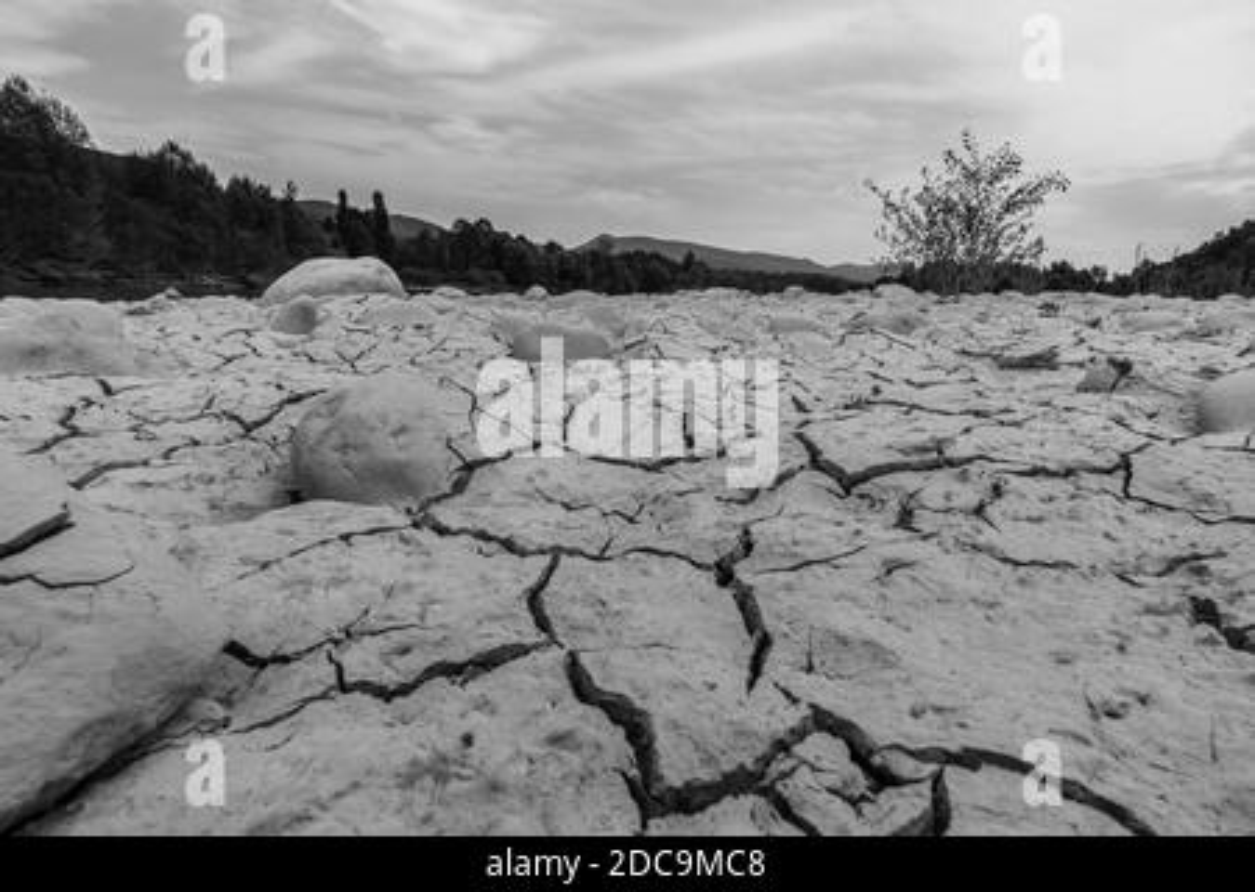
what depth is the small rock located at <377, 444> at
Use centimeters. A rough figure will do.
125 cm from the camera.

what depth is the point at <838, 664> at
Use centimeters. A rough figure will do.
108 cm from the camera.

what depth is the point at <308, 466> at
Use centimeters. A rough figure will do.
124 cm from the camera.

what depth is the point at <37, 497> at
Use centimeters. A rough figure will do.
105 cm from the camera.

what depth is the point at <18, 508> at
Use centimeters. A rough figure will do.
104 cm from the camera.

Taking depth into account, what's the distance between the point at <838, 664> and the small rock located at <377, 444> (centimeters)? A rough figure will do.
About 55 cm, straight-line.

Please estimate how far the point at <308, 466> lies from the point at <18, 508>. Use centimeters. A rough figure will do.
Around 29 cm.

